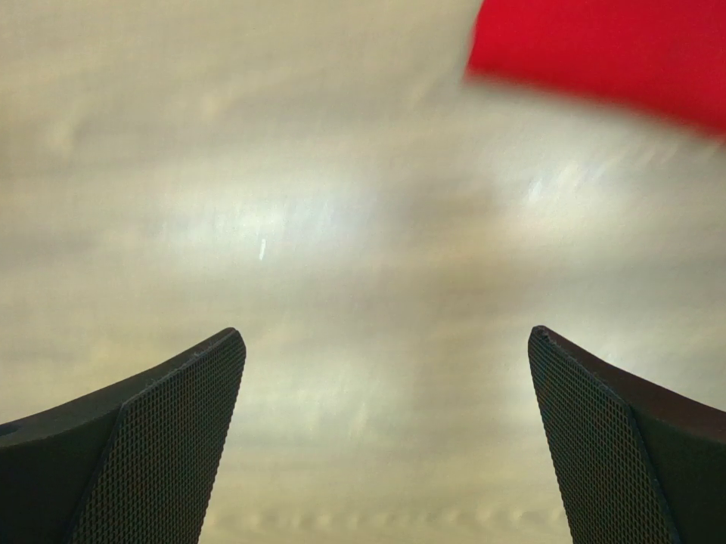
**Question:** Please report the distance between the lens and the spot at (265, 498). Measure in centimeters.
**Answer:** 34.9 cm.

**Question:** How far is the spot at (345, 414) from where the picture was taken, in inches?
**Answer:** 12.9 in.

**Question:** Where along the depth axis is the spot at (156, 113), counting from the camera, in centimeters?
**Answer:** 33.4 cm.

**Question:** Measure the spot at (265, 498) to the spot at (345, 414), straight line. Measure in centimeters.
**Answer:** 8.8 cm.

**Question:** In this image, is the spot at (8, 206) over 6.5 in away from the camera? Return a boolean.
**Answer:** True

